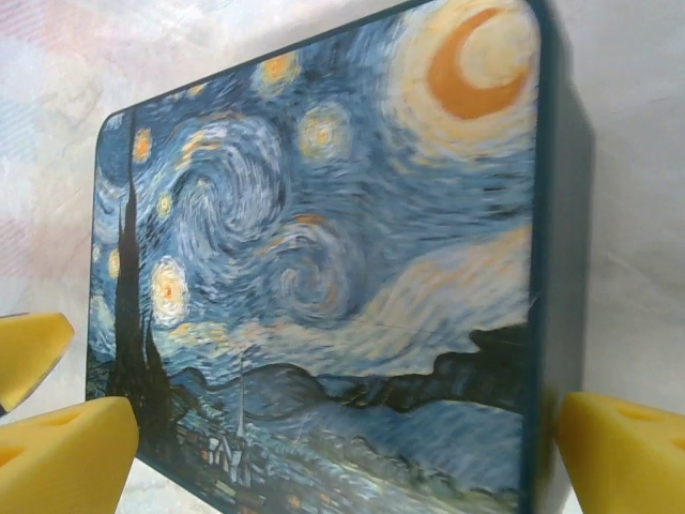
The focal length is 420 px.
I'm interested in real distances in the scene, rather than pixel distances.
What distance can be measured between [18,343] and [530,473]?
28.0 cm

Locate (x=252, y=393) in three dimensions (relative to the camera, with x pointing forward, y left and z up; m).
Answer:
(0.111, 0.023, -0.036)

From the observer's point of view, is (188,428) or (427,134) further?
(188,428)

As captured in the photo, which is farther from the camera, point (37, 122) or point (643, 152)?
point (37, 122)

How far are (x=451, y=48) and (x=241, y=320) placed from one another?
0.082 m

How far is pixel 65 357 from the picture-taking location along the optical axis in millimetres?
371

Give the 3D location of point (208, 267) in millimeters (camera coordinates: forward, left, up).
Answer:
(124, 38, -3)

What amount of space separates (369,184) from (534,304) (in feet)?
0.134

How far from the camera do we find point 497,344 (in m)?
0.074

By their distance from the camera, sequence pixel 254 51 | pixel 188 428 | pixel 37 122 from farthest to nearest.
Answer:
pixel 37 122 > pixel 254 51 > pixel 188 428

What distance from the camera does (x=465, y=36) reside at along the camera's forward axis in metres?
0.079

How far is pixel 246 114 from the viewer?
0.115 meters

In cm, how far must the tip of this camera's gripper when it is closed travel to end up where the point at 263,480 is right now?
3.4

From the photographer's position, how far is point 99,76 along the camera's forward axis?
349mm

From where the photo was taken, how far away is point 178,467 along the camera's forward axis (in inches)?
5.17

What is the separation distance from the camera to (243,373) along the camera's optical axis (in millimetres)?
114

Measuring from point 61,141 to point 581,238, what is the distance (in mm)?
443

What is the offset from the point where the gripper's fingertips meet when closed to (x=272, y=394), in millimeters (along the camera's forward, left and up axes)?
(14, 18, 0)

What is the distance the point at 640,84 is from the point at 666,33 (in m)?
0.014

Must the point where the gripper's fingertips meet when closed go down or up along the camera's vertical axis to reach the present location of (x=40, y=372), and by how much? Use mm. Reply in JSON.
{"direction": "down", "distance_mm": 33}

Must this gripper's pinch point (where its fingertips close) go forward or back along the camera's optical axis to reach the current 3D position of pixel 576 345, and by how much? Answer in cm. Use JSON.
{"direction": "forward", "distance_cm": 2.2}

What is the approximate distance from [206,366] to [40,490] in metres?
0.058

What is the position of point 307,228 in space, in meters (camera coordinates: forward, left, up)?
(0.101, 0.007, 0.007)

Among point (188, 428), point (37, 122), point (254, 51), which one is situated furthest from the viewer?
point (37, 122)

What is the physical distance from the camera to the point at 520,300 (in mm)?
72

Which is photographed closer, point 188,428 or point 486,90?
point 486,90

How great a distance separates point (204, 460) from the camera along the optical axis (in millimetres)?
123
